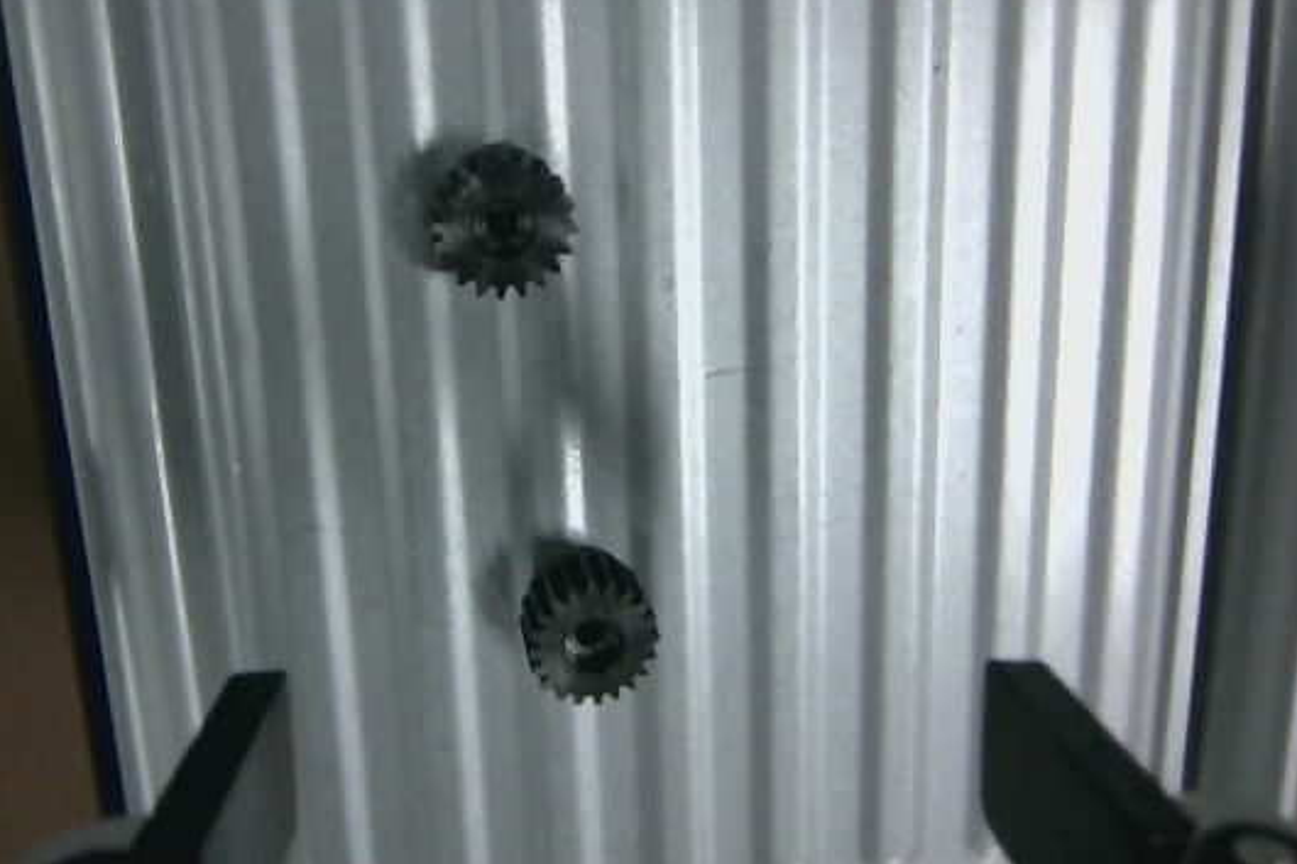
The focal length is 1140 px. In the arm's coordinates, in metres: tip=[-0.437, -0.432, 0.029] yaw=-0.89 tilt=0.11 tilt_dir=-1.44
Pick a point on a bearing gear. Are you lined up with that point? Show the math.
Bearing gear: pixel (586, 618)
Where the gripper would land: (605, 613)
Offset right in the image ~ -0.003 m
Offset up in the image ~ 0.000 m
Image right, in the arm's axes = (cos(yaw), sin(yaw)) = (cos(-0.89), sin(-0.89)) = (0.629, -0.777)
Image up, in the arm's axes = (-sin(yaw), cos(yaw)) = (0.777, 0.629)
Move = offset right * image right + offset up * image up = -0.003 * (0.629, -0.777) + 0.000 * (0.777, 0.629) = (-0.002, 0.002) m
Target = tip + move = (-0.437, -0.432) + (-0.002, 0.002) = (-0.439, -0.430) m
Distance to move = sqrt((-0.002)**2 + 0.002**2) = 0.003 m
Lined up (within 0.02 m)? 0.003 < 0.02, so yes
